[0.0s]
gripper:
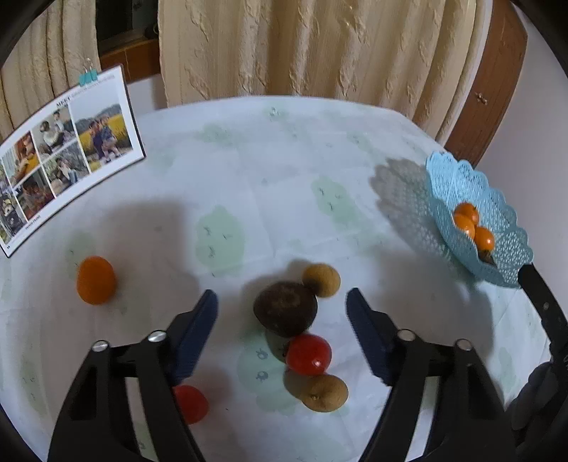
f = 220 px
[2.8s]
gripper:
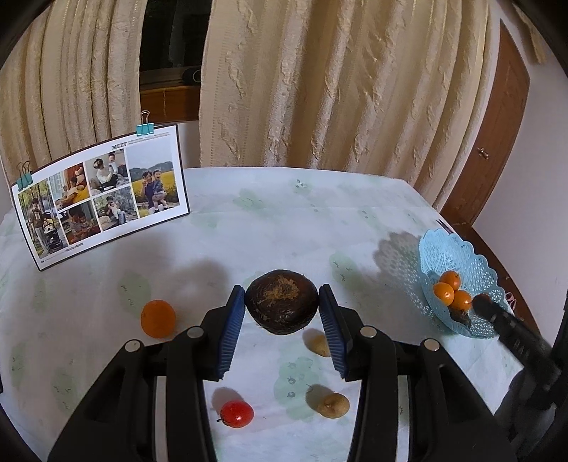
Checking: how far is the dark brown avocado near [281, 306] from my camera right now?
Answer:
4.3 inches
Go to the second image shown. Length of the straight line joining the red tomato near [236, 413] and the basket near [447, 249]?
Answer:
16.1 inches
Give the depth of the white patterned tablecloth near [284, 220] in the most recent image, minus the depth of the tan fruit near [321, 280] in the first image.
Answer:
8.0 inches
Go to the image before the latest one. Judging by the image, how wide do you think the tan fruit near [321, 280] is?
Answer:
1.1 inches
